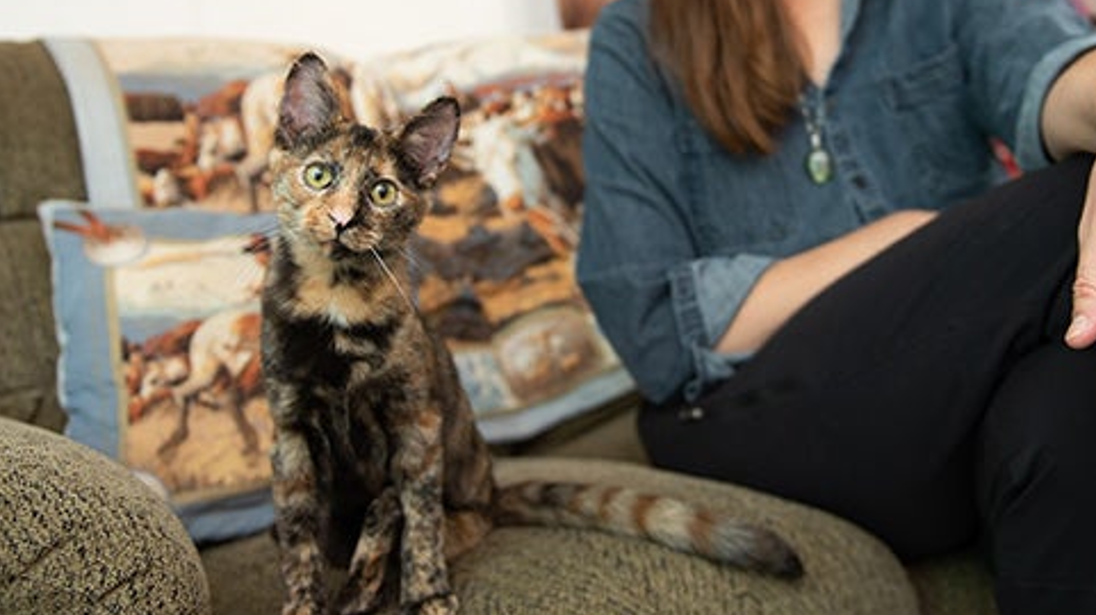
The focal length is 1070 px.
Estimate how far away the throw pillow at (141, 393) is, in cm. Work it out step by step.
Endpoints: (197, 208), (197, 543)
Physical size ~ 35.8 cm
Size in the image = 543 - 208 = 335 px
Depth = focal length * physical size / size in the image = 1070 * 35.8 / 335 = 114.3 cm
